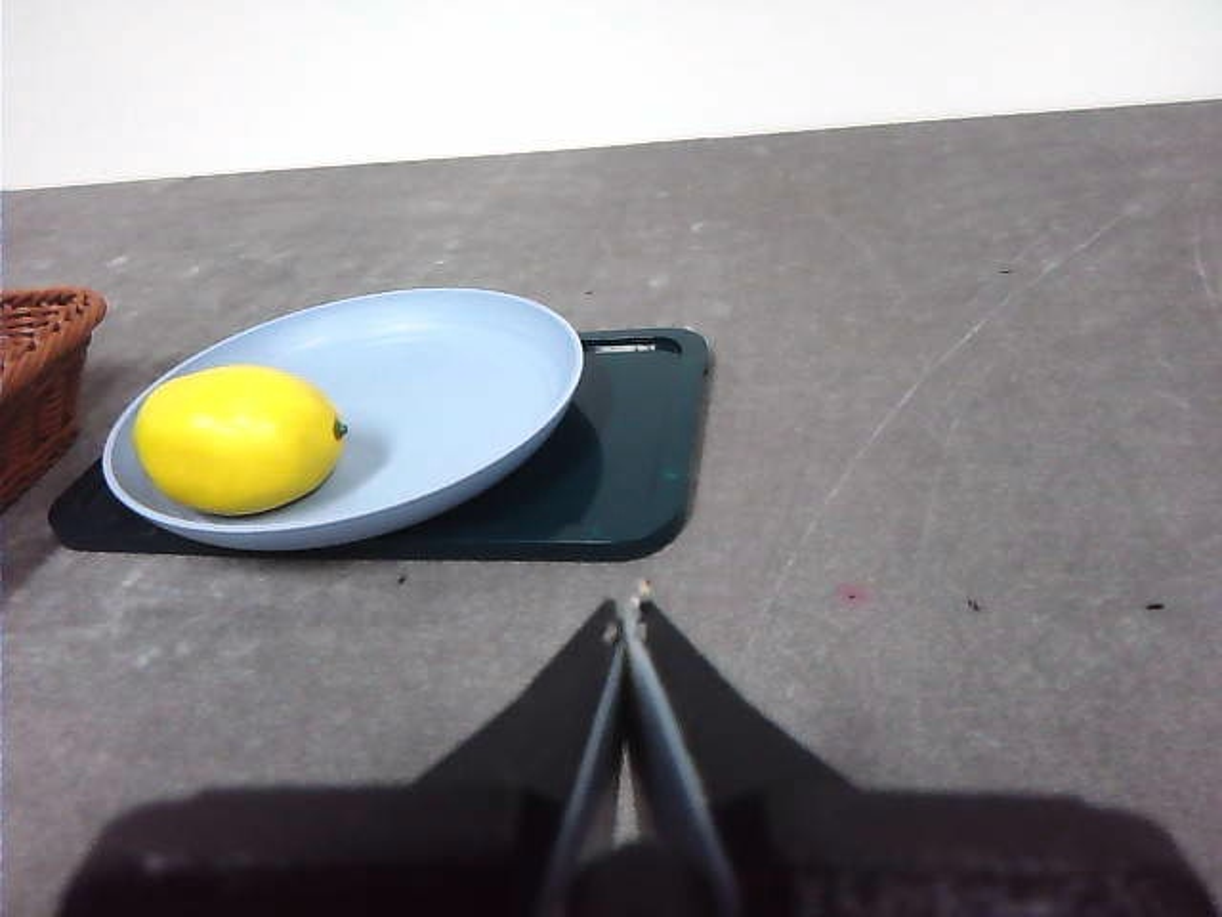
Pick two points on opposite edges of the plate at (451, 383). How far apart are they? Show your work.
Real size ≈ 18.9 cm
Opposite edges: (107, 480), (582, 362)
Size in the image = √((582 − 107)² + (480 − 362)²) = 489 px
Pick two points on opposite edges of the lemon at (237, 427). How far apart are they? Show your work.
Real size ≈ 5.5 cm
Opposite edges: (222, 367), (258, 510)
Size in the image = √((258 − 222)² + (510 − 367)²) = 147 px
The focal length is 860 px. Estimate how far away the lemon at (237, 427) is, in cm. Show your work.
Depth = focal length × real size ÷ size in the image = 860 × 5.5 ÷ 147 = 32.2 cm
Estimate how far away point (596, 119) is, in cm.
72.8
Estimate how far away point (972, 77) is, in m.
0.674
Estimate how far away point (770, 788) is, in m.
0.079
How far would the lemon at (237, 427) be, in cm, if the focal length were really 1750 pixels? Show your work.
Depth = focal length × real size ÷ size in the image = 1750 × 5.5 ÷ 147 = 65.5 cm
